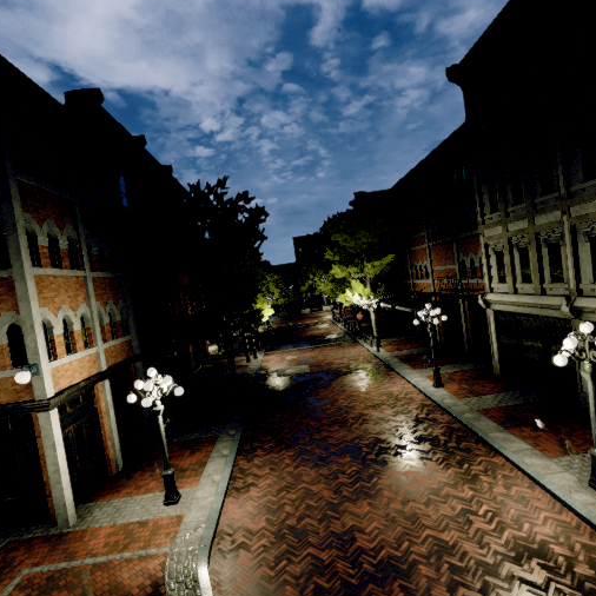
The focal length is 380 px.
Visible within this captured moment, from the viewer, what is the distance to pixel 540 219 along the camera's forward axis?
13.2 m

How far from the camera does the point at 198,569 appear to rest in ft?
24.5

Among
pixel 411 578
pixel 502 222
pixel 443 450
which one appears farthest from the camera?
pixel 502 222

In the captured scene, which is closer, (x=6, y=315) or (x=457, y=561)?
(x=457, y=561)

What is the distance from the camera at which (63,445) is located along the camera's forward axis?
9703mm

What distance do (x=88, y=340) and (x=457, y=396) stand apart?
13.8 metres

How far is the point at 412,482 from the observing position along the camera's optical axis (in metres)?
9.77

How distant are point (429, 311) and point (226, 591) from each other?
12705mm

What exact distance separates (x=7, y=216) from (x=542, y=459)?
14.8 m

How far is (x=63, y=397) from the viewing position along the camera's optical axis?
9.72 metres

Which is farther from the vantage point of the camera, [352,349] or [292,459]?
[352,349]

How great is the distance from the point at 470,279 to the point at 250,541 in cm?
1725

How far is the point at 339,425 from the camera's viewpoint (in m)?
14.1

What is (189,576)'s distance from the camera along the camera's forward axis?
24.1ft

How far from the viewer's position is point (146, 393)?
30.8ft

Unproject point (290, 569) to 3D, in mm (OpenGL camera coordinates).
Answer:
(-149, -5347, -7346)

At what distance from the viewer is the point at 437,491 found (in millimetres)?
9233

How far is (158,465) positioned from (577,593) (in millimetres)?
11250

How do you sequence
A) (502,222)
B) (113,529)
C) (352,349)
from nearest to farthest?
1. (113,529)
2. (502,222)
3. (352,349)

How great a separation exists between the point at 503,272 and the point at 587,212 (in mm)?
5015

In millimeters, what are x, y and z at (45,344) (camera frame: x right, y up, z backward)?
(-6496, -1213, -9603)

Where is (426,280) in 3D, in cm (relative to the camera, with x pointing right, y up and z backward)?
(910, 116, -2672)

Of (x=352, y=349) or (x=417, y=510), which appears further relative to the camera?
(x=352, y=349)
